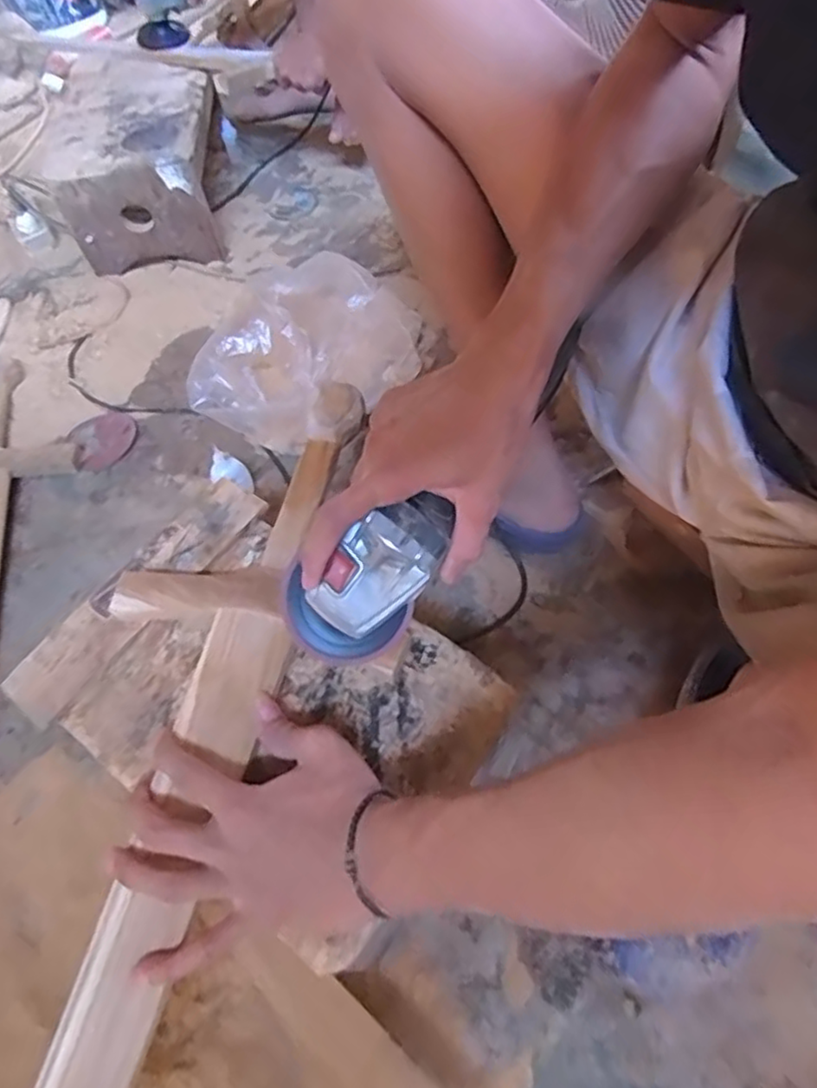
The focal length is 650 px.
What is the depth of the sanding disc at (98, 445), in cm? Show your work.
Opposite edges: (66, 438), (137, 438)
True size ≈ 9.7 cm
Apparent size = 137 − 66 = 71 px
Distance = focal length × true size ÷ apparent size = 650 × 9.7 ÷ 71 = 88.8 cm
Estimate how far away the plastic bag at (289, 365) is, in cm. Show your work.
Opposite edges: (372, 274), (246, 440)
True size ≈ 27.7 cm
Apparent size = √((372 − 246)² + (440 − 274)²) = 208 px
Distance = focal length × true size ÷ apparent size = 650 × 27.7 ÷ 208 = 86.6 cm
